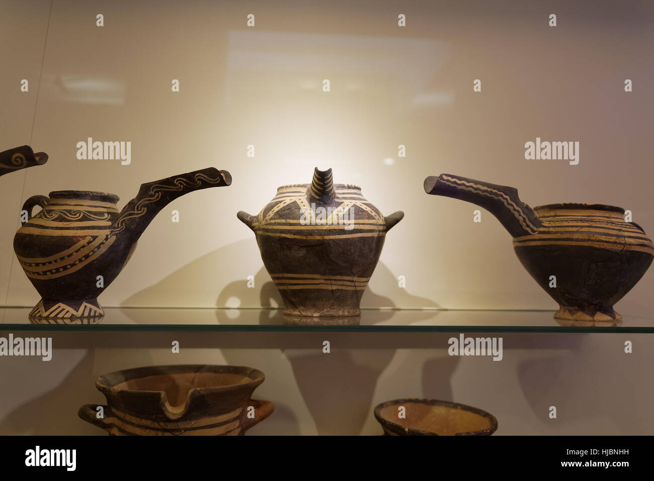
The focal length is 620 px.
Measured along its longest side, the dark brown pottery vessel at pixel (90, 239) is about 25.2 cm.
